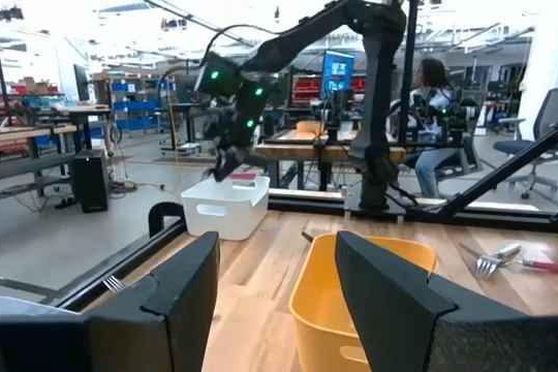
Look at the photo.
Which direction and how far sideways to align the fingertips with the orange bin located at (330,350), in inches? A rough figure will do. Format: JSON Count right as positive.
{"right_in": 2}
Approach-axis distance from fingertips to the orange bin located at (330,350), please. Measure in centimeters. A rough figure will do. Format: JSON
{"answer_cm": 11}
